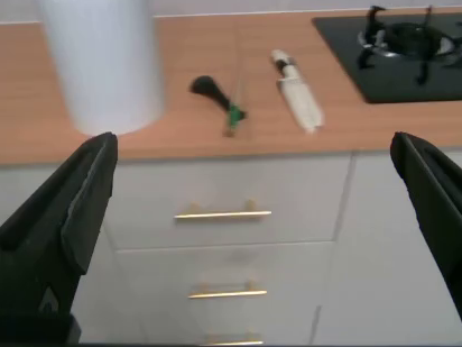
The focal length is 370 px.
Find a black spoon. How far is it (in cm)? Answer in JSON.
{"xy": [208, 91], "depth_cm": 50.0}
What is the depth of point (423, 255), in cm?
57.7
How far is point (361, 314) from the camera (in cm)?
69.0
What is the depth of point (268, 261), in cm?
57.7
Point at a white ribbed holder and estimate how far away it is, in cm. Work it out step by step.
Position in the image: (96, 51)
Edge pixels: (53, 61), (156, 40)
Size in pixels = √((156 - 53)² + (61 - 40)²) = 105 px
True size ≈ 11.4 cm
Distance = focal length · true size / size in pixels = 370 · 11.4 / 105 = 40.2 cm
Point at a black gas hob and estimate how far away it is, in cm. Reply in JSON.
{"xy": [455, 51], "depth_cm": 59.6}
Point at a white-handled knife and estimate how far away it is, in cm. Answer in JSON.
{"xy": [296, 89], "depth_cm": 49.9}
